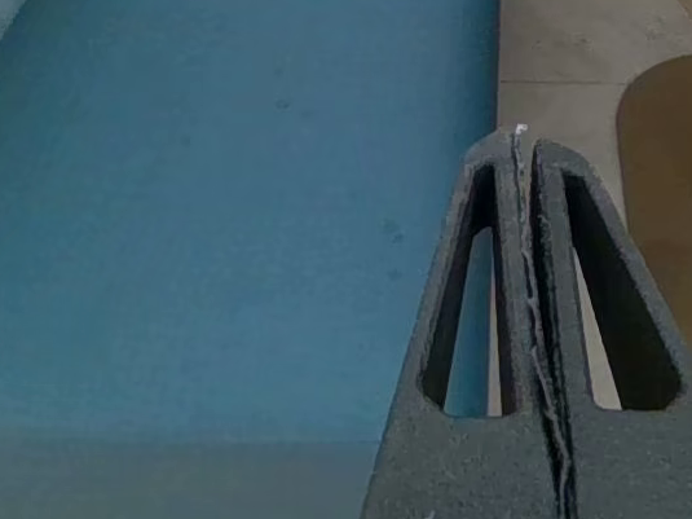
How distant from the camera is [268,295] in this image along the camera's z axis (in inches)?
25.30

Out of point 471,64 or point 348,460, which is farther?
point 471,64

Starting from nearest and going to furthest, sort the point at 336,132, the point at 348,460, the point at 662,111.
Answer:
the point at 348,460, the point at 336,132, the point at 662,111

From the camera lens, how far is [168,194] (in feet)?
2.347

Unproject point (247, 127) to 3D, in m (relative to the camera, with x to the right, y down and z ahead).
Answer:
(-0.084, -0.117, 0.755)

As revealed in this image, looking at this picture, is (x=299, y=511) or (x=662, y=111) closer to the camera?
(x=299, y=511)

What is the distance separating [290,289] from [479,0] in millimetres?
395

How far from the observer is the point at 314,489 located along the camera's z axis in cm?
62.8

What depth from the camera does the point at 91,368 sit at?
2.030 feet

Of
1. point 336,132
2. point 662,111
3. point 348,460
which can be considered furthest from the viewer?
point 662,111

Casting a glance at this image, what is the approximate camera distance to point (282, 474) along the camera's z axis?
61.0cm

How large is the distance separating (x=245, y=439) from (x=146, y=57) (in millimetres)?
421

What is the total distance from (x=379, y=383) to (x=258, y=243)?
0.515 feet

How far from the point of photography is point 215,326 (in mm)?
631

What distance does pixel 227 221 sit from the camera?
69.1cm

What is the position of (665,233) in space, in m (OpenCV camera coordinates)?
(0.470, -0.037, 1.195)

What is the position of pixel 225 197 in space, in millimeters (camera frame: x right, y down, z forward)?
(-95, -52, 707)

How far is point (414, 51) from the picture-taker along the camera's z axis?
79.8cm

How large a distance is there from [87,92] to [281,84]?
0.595ft

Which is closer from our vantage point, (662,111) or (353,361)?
(353,361)

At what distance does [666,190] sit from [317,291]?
2.619 ft

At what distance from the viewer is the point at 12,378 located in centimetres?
61.7

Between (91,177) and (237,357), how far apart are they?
23.0 centimetres
